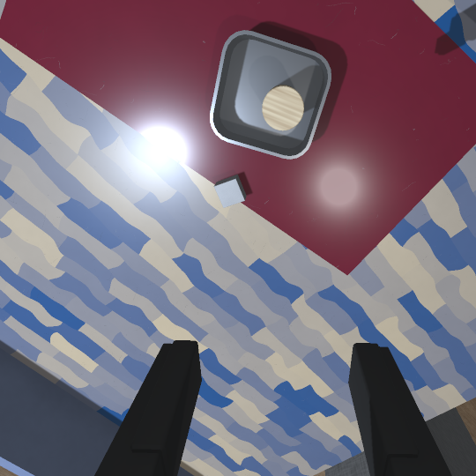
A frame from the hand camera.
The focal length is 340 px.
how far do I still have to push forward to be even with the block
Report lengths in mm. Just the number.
358

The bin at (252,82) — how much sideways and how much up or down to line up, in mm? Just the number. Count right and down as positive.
(-30, -70)

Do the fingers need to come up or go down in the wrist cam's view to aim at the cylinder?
up

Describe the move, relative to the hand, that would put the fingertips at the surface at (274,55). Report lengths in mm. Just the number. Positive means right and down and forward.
(-4, -99, +374)

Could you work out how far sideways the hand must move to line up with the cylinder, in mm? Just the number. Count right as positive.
+6

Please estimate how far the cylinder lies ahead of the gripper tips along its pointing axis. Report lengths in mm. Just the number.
295

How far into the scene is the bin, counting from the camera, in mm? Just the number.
404

